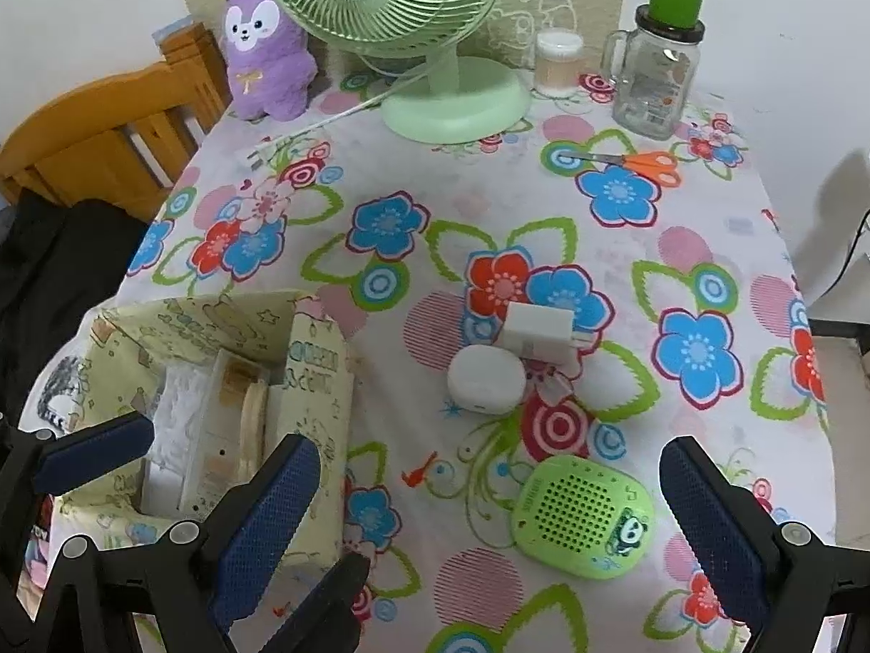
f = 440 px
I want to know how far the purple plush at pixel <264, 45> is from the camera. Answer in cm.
39.9 centimeters

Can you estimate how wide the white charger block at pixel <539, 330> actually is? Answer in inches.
1.9 inches

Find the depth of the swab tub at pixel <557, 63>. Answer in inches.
17.2 inches

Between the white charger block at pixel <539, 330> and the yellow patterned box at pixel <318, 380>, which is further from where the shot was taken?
the white charger block

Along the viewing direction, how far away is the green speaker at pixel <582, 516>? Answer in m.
0.256 meters

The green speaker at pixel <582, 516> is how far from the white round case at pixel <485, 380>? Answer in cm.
11.0 centimeters

